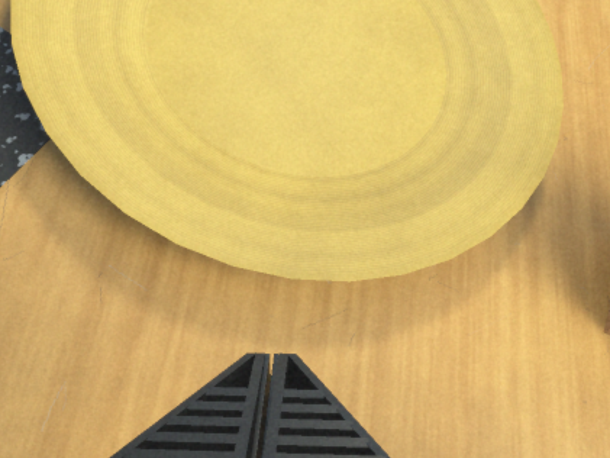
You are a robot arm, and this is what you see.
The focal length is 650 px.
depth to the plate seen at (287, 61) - 31.2 cm.
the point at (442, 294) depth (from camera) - 28.3 cm.
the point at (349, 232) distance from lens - 26.9 cm.
